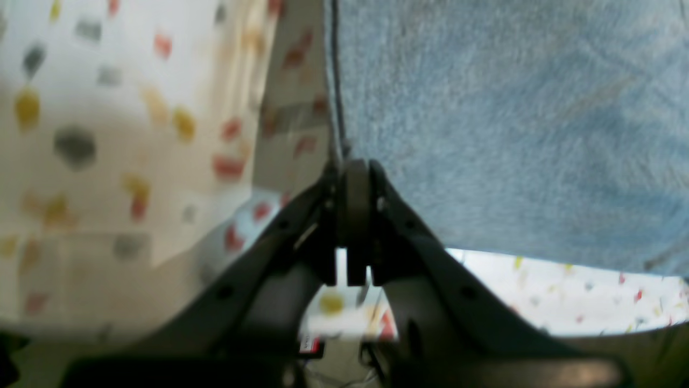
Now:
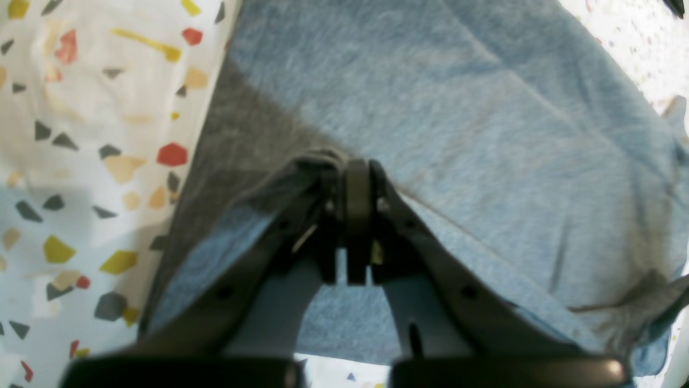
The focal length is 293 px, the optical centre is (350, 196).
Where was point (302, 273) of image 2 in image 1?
on the gripper
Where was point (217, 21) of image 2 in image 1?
out of view
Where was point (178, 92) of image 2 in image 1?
out of view
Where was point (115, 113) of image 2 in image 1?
out of view
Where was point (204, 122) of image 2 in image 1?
out of view
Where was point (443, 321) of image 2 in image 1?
on the gripper
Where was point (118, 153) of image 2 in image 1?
out of view
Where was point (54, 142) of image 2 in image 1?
out of view
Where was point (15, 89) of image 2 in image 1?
out of view
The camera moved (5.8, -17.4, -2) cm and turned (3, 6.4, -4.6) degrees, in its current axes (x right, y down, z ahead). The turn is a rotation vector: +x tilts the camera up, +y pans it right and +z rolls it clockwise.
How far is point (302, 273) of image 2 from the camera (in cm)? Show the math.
Match in image 1: it moves with the camera, so can't triangulate
Estimated depth ≈ 9.0 cm
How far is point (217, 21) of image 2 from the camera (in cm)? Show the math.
Match in image 1: out of view, so can't triangulate
Estimated depth ≈ 15.4 cm
